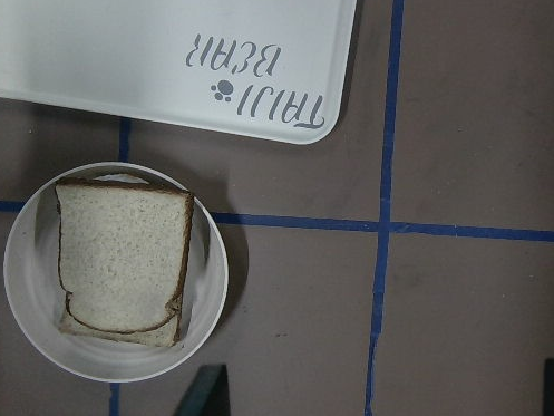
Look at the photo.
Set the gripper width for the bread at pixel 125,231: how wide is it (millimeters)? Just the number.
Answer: 105
